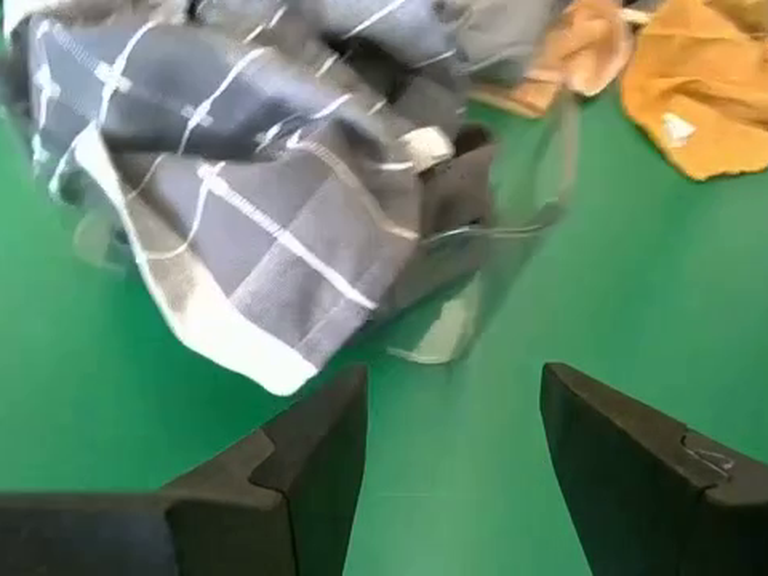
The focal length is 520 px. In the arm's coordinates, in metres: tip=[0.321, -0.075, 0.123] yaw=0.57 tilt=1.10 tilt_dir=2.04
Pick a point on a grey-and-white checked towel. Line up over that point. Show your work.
Grey-and-white checked towel: at (253, 117)
Where the gripper would land: (368, 562)
Gap right in the picture ~ -0.065 m
Gap up in the picture ~ 0.108 m
Picture right, in the arm's axes = (cos(yaw), sin(yaw)) = (cos(0.57), sin(0.57)) = (0.842, 0.540)
Picture up, in the arm's axes = (-sin(yaw), cos(yaw)) = (-0.540, 0.842)
Move = gap right * picture right + gap up * picture up = -0.065 * (0.842, 0.540) + 0.108 * (-0.540, 0.842) = (-0.113, 0.056) m
Target = tip + move = (0.321, -0.075) + (-0.113, 0.056) = (0.208, -0.019) m
Length of the move = sqrt((-0.113)**2 + 0.056**2) = 0.126 m
Lined up before the move (within 0.02 m)? 0.126 >= 0.02, so no
